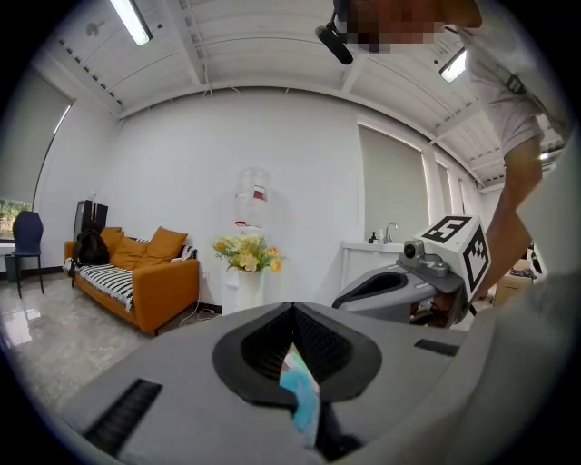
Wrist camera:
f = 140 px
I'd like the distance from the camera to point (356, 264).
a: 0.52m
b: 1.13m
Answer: b
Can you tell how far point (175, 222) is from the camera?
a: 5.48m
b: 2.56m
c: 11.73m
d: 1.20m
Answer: d
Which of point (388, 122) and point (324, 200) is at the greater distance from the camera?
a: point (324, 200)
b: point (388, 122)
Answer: b
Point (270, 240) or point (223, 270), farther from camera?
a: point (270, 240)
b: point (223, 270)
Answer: a
